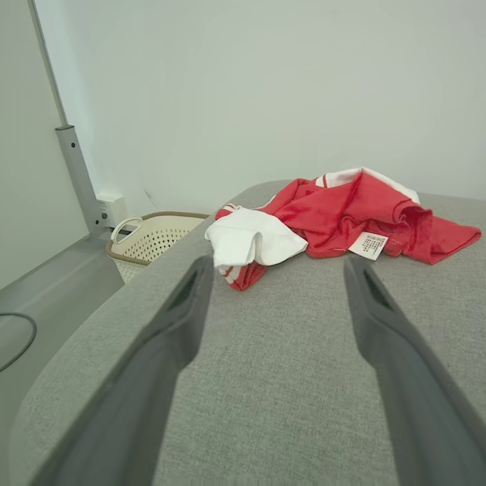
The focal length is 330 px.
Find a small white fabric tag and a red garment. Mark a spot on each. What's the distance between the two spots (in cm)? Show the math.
Small white fabric tag: pixel (369, 244), depth ≈ 31.3 cm
Red garment: pixel (327, 213), depth ≈ 33.5 cm
Offset across the image ≈ 4.8 cm
Depth offset = 33.5 - 31.3 = 2.2 cm
Total distance = sqrt(offset across the image^2 + depth offset^2) = sqrt(4.8^2 + 2.2^2) = 5.3 cm
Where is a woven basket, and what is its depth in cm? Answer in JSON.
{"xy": [150, 244], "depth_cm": 88.9}
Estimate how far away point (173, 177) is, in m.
0.850
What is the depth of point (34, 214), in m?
0.764
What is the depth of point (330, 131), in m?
0.666
